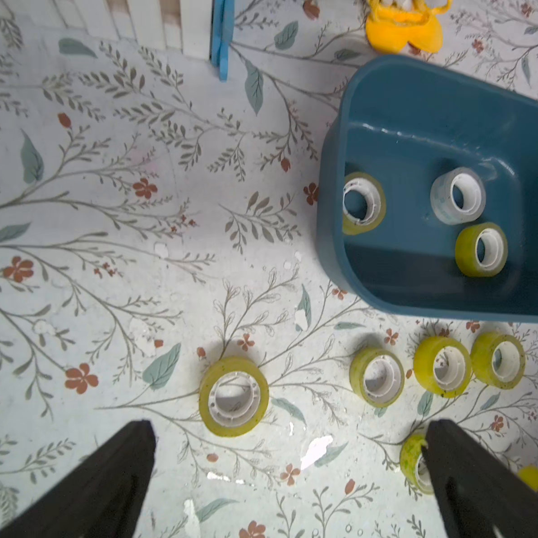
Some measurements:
Q: How much distance separates the camera from the dark teal storage box? No need to be exact.
A: 27 cm
Q: Ignore everything else; how wide is the yellow roll near (447, 384)? No need to be exact.
A: 6 cm
